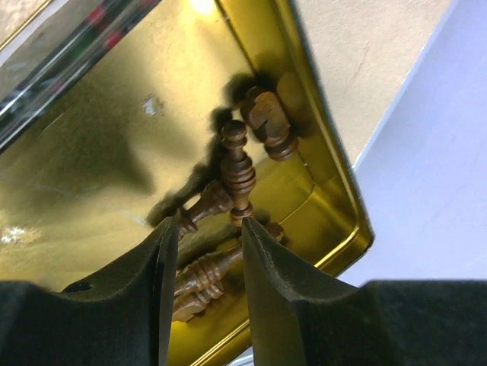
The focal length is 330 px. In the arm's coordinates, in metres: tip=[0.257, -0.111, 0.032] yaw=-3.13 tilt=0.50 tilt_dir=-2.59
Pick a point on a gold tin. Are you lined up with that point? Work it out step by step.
Gold tin: at (65, 202)
Going straight down, the gripper lands at: (193, 199)
Gap right in the image ≈ -0.057 m
Gap up in the image ≈ 0.014 m
Image right, in the arm's axes = (cos(yaw), sin(yaw)) = (cos(-3.13), sin(-3.13)) = (-1.000, -0.012)
Image up, in the arm's axes = (-sin(yaw), cos(yaw)) = (0.012, -1.000)
Move = gap right × image right + gap up × image up = -0.057 × (-1.000, -0.012) + 0.014 × (0.012, -1.000) = (0.057, -0.013) m
Goal = tip + move = (0.257, -0.111) + (0.057, -0.013) = (0.314, -0.124) m
Length of the move = √(0.057² + (-0.013)²) = 0.058 m
Lined up (within 0.02 m)? 0.058 ≥ 0.02, so no
